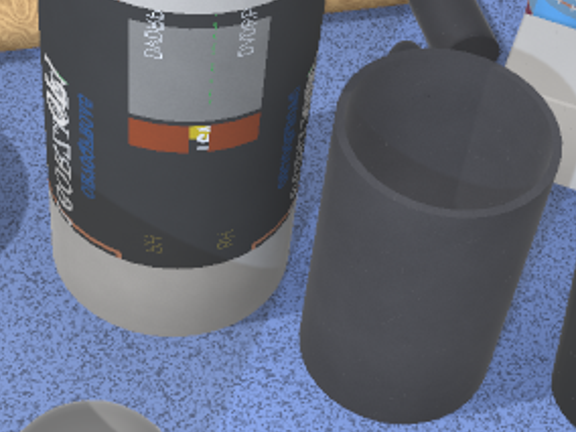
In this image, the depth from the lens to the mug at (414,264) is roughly 440 mm.
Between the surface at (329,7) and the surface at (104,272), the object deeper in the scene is the surface at (329,7).
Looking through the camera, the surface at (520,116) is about 466 mm away.
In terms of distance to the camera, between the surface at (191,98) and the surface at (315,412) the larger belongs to the surface at (315,412).
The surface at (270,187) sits 482 mm from the camera.
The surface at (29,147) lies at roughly 576 mm from the camera.
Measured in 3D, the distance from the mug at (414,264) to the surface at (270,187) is 66 mm.
